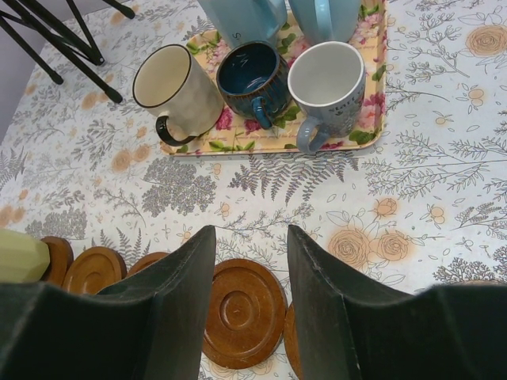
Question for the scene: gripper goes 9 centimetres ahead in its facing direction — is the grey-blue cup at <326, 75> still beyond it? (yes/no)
yes
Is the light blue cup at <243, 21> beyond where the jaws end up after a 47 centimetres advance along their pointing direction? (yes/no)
no
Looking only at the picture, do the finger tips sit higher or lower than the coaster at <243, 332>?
higher
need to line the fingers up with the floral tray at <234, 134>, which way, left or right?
left
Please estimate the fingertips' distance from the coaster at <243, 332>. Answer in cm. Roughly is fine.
about 21 centimetres
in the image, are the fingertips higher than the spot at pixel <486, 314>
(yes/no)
yes
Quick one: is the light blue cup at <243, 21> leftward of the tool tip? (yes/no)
yes
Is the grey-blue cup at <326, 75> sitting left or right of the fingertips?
right
